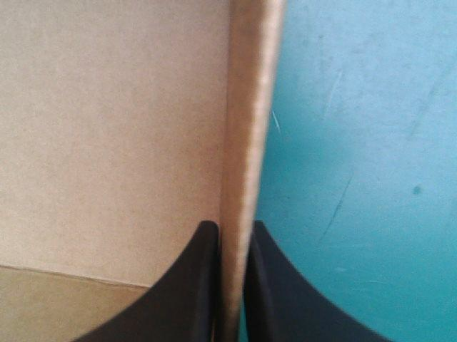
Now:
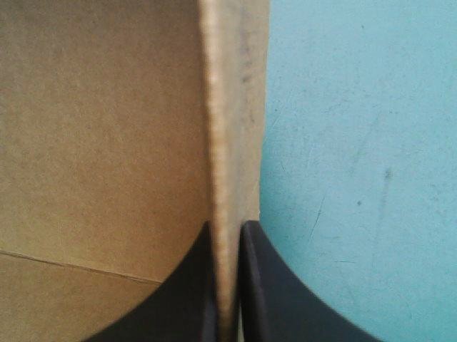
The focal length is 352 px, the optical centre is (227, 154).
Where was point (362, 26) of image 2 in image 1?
out of view
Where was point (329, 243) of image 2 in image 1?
[352, 256]
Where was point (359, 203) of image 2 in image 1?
[417, 190]
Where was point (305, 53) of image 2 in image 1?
out of view
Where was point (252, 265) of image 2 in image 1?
on the gripper
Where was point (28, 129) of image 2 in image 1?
out of view
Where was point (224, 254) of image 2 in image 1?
moved
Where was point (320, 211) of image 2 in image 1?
[341, 203]
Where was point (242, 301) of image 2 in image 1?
on the gripper
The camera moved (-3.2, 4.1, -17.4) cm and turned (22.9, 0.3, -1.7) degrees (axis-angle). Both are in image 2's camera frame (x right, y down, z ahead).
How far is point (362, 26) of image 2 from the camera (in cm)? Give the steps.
In image 1: out of view, so can't triangulate
Depth by eye ≈ 34.9 cm
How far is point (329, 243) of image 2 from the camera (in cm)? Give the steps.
In image 1: (352, 256)
Lens distortion: small
With the camera's turn undone = (352, 256) rotated by (-22.9, -0.3, 1.7) degrees = (373, 444)
Disparity in y = 444 - 243 = 201 px
Pixels from centre = 444 - 154 = 290 px
Depth = (focal length × move down - pixels from centre × move ahead) / disparity = (352 × 4.1 - 290 × (-17.4)) / 201 = (1443.2 - (-5046)) / 201 = 6489.2 / 201 = 32.3 cm
